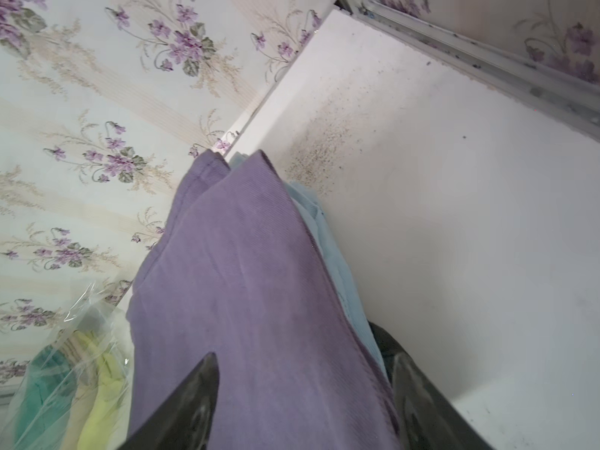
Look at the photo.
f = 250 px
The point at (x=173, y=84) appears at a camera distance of 39.2 cm.
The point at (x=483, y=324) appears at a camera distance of 17.2 cm.
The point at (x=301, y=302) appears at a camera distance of 15.8 cm.
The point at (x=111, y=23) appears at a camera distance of 32.4 cm.
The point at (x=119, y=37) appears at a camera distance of 33.5 cm.
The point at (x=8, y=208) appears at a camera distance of 41.5 cm.
